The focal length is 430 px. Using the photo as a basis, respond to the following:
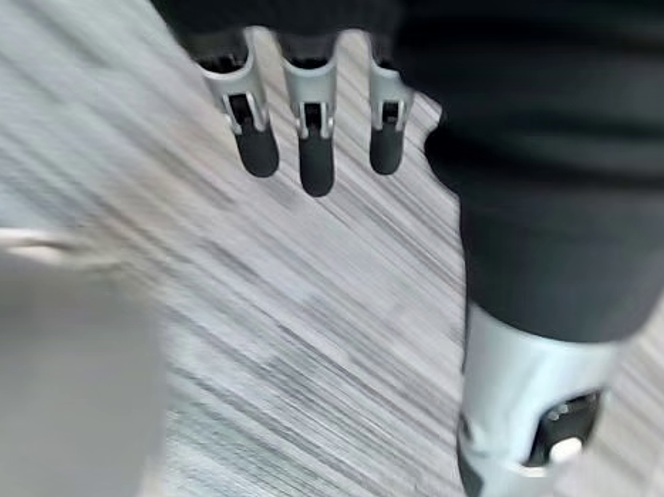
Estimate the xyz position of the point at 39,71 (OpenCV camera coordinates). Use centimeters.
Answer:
(-34.0, -20.6, 53.0)

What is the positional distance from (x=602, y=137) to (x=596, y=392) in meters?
0.044

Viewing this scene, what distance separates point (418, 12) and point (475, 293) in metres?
0.044

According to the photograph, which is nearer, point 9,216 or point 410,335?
point 9,216

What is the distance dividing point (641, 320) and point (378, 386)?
0.594 meters

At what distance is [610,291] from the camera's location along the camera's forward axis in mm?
57

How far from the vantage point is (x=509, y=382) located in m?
0.070

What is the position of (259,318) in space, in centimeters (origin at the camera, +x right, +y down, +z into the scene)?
(-9.6, 9.4, 57.8)

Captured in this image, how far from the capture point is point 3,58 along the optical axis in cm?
52.0

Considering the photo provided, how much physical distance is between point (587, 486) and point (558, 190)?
3.007ft

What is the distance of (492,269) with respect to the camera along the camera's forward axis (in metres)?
0.065

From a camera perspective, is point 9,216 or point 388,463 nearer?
point 9,216

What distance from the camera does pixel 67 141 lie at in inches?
20.84

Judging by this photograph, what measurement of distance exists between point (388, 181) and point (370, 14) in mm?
618

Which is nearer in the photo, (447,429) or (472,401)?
(472,401)

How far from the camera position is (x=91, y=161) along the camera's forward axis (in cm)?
53.5

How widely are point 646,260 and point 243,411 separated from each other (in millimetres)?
566

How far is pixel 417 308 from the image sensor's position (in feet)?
2.163

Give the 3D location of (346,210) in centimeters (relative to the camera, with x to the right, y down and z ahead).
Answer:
(2.2, -5.7, 64.1)

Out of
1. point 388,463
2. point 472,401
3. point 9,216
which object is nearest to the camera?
point 472,401

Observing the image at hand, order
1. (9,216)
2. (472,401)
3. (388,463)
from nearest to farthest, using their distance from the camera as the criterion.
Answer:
1. (472,401)
2. (9,216)
3. (388,463)

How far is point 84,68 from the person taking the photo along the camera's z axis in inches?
21.53

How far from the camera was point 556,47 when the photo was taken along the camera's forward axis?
0.162 ft
